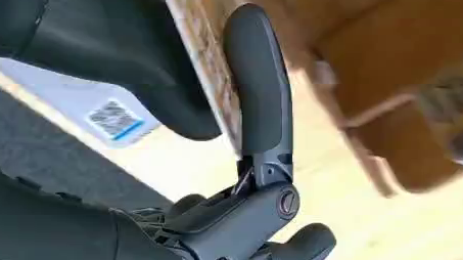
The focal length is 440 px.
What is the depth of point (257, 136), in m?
0.126
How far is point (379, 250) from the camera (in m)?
0.464
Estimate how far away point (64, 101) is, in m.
0.237
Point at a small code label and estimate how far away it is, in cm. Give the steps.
Pixel: (112, 117)
Opposite edges: (99, 107), (130, 132)
Size in pixels = √((130 − 99)² + (132 − 107)²) = 40 px
Actual size ≈ 2.4 cm
Distance = focal length × actual size / size in pixels = 440 × 2.4 / 40 = 26.4 cm
